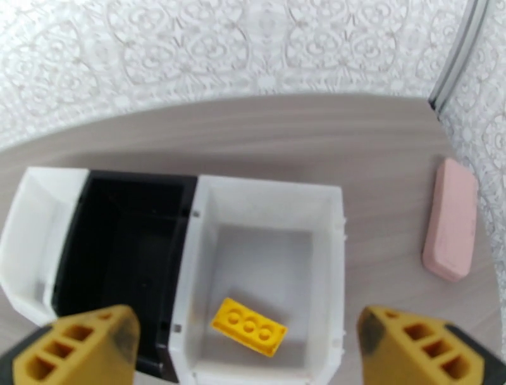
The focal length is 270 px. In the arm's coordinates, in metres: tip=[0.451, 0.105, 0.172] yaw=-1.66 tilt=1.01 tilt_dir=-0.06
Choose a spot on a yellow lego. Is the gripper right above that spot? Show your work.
Yellow lego: at (241, 323)
Going straight down, the gripper lands at: (261, 332)
Error right in the image ≈ -0.017 m
Error up in the image ≈ 0.009 m
Image right, in the arm's axes = (cos(yaw), sin(yaw)) = (cos(-1.66), sin(-1.66)) = (-0.089, -0.996)
Image up, in the arm's axes = (-sin(yaw), cos(yaw)) = (0.996, -0.089)
Move = error right × image right + error up × image up = -0.017 × (-0.089, -0.996) + 0.009 × (0.996, -0.089) = (0.010, 0.016) m
Target = tip + move = (0.451, 0.105) + (0.010, 0.016) = (0.461, 0.121) m
Distance to move = √(0.010² + 0.016²) = 0.019 m
Lined up (within 0.02 m)? 0.019 < 0.02, so yes
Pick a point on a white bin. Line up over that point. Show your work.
White bin: at (264, 244)
Going straight down, the gripper lands at: (261, 332)
Error right in the image ≈ 0.005 m
Error up in the image ≈ 0.091 m
Image right, in the arm's axes = (cos(yaw), sin(yaw)) = (cos(-1.66), sin(-1.66)) = (-0.089, -0.996)
Image up, in the arm's axes = (-sin(yaw), cos(yaw)) = (0.996, -0.089)
Move = error right × image right + error up × image up = 0.005 × (-0.089, -0.996) + 0.091 × (0.996, -0.089) = (0.090, -0.013) m
Target = tip + move = (0.451, 0.105) + (0.090, -0.013) = (0.541, 0.092) m
Distance to move = √(0.090² + (-0.013)²) = 0.091 m
Lined up already (within 0.02 m)? 0.091 ≥ 0.02, so no
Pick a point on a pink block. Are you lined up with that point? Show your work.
Pink block: at (448, 247)
Going straight down, the gripper lands at: (261, 332)
Error right in the image ≈ 0.218 m
Error up in the image ≈ 0.060 m
Image right, in the arm's axes = (cos(yaw), sin(yaw)) = (cos(-1.66), sin(-1.66)) = (-0.089, -0.996)
Image up, in the arm's axes = (-sin(yaw), cos(yaw)) = (0.996, -0.089)
Move = error right × image right + error up × image up = 0.218 × (-0.089, -0.996) + 0.060 × (0.996, -0.089) = (0.040, -0.222) m
Target = tip + move = (0.451, 0.105) + (0.040, -0.222) = (0.491, -0.117) m
Distance to move = √(0.040² + (-0.222)²) = 0.226 m
Lined up (within 0.02 m)? 0.226 ≥ 0.02, so no
